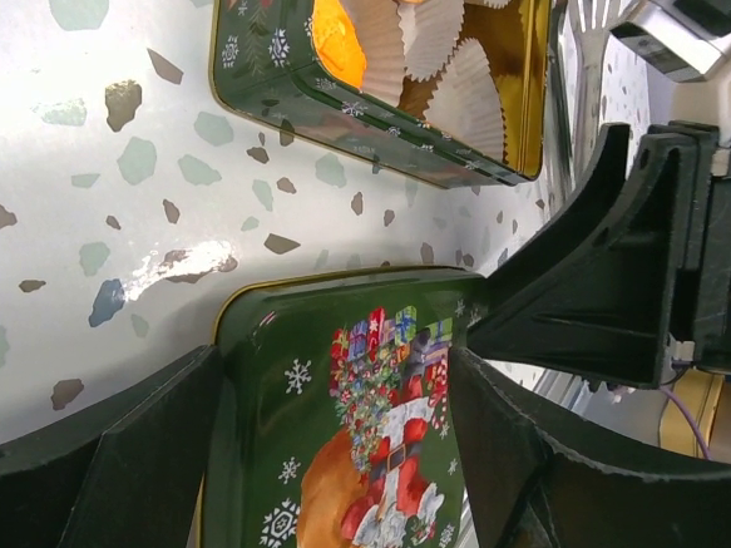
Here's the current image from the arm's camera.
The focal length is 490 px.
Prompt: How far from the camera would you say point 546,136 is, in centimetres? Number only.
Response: 38.3

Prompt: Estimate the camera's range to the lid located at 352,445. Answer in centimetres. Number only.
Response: 19.0

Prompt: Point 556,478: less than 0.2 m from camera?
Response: yes

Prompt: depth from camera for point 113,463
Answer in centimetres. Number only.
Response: 8.0

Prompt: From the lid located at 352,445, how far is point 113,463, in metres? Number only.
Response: 0.120

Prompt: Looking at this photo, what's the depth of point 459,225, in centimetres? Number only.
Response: 30.7

